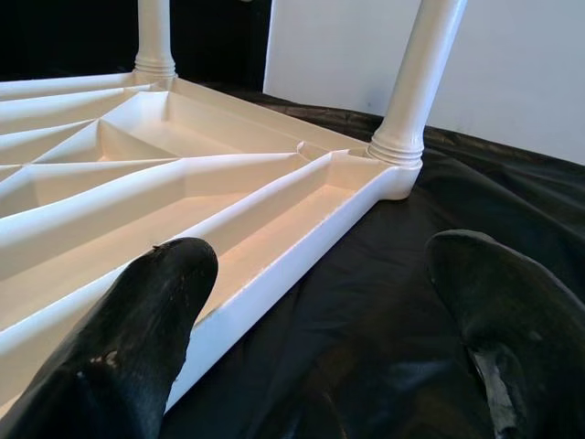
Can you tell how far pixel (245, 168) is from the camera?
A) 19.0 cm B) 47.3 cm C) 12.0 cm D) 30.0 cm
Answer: D
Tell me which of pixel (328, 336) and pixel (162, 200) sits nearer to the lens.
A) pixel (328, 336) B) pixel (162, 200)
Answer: A
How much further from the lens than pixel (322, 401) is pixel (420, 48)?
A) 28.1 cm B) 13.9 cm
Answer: B
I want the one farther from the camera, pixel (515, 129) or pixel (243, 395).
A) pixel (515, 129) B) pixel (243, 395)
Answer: A
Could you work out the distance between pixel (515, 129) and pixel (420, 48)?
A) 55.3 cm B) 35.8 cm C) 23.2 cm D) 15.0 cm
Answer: B
